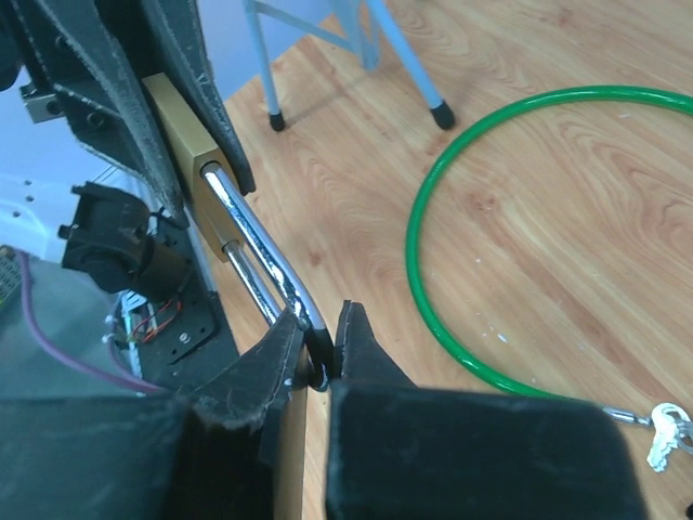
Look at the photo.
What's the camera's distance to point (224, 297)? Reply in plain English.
Looking through the camera, point (224, 297) is about 506 mm away.
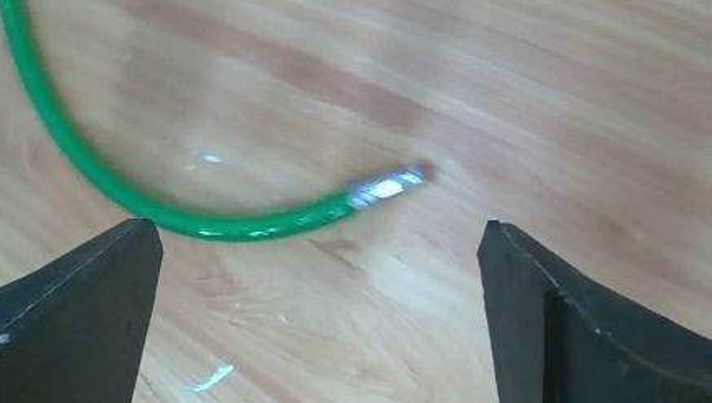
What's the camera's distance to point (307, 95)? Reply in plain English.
Looking through the camera, point (307, 95) is about 293 mm away.
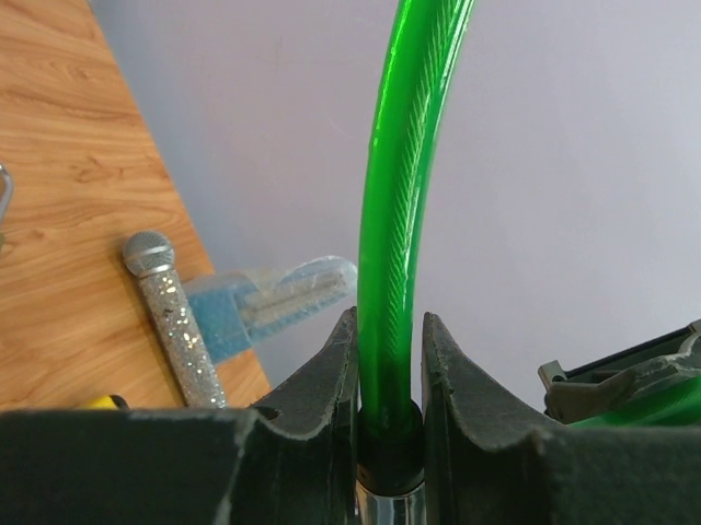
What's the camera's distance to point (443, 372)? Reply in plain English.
Looking through the camera, point (443, 372) is about 94 mm away.
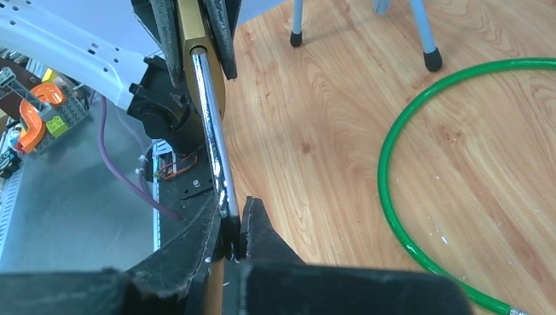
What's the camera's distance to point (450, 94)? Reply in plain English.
Looking through the camera, point (450, 94) is about 459 mm away.
